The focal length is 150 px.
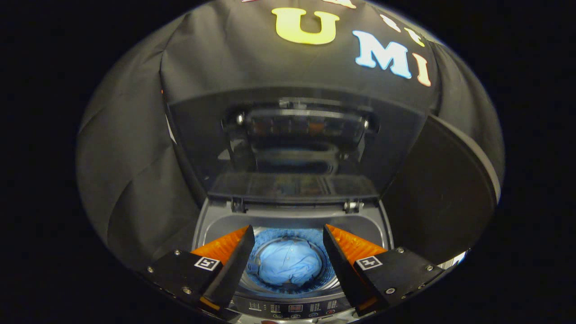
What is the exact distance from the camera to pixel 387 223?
236 mm

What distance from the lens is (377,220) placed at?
253mm

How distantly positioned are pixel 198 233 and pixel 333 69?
808mm

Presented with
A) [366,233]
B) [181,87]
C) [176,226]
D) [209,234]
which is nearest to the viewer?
[209,234]

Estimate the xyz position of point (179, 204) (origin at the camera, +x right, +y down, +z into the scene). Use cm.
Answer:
(-52.4, 19.4, 52.6)

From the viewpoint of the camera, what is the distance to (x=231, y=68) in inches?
16.34

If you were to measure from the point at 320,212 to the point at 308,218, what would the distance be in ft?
0.091

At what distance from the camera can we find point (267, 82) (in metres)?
0.508

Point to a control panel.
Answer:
(292, 309)

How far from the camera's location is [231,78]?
17.49 inches

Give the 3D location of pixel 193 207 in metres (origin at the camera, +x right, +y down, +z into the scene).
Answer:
(-0.498, 0.228, 0.605)

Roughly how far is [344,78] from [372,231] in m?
0.697

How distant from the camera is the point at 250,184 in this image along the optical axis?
10.21 inches

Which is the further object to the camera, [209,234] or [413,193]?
[413,193]

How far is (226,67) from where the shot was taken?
0.401m

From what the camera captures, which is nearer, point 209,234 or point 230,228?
point 209,234

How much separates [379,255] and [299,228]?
0.752ft

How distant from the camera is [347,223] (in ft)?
0.907
